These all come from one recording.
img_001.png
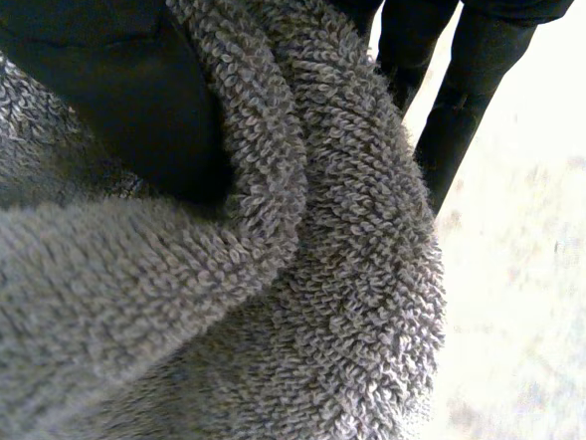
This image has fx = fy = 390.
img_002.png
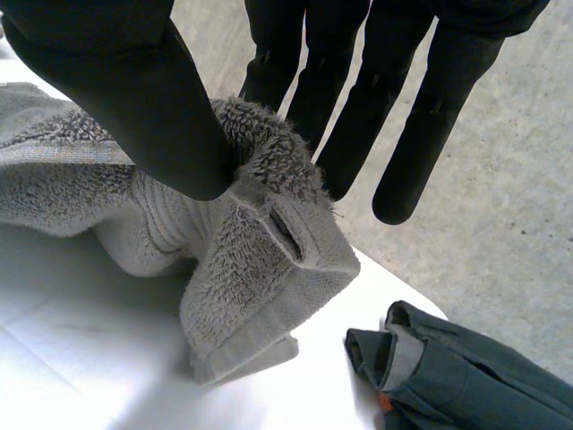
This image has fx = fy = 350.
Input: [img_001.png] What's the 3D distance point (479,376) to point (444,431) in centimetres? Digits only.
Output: 10.3
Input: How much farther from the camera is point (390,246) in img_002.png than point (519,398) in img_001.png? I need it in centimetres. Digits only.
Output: 13.0
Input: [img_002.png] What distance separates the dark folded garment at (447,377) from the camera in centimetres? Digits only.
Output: 31.5
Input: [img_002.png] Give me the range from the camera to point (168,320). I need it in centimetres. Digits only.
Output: 32.2
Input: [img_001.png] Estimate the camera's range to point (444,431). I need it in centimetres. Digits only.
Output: 60.6
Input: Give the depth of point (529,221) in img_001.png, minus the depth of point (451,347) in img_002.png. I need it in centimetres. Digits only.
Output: 23.8
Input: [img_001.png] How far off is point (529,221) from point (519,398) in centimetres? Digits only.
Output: 26.3
